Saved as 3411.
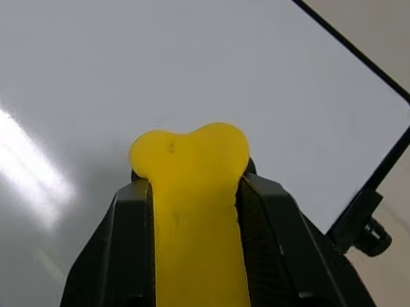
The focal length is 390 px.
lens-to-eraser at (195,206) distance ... 94mm
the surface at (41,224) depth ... 104mm
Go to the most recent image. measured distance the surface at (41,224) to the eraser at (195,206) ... 45mm
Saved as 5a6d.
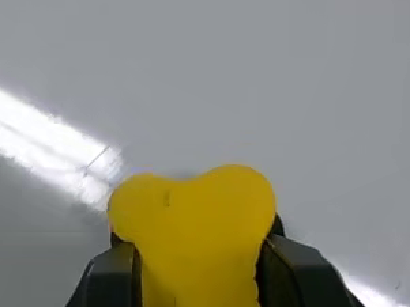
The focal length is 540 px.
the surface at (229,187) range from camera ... 103mm
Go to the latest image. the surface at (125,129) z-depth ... 129mm
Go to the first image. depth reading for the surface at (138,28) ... 140mm
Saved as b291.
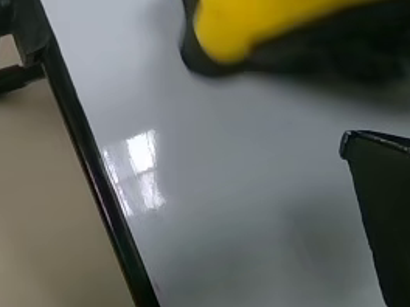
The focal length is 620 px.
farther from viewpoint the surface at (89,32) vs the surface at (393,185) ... the surface at (89,32)
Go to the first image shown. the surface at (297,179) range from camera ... 132mm
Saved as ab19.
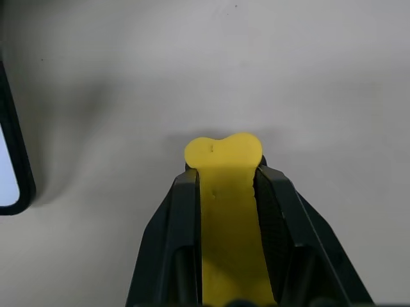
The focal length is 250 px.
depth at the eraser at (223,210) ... 89mm
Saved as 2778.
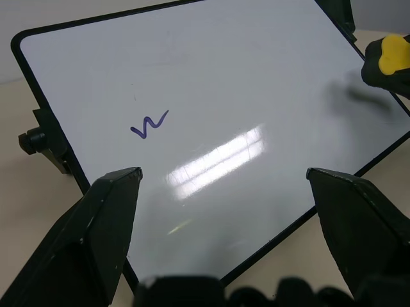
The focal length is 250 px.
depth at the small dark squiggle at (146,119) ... 169mm
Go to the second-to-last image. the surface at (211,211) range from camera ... 89mm
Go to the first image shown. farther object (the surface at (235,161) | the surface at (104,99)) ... the surface at (104,99)
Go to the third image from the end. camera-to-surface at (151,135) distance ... 153mm
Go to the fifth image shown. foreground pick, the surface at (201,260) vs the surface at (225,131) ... the surface at (201,260)
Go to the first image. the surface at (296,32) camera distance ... 159mm
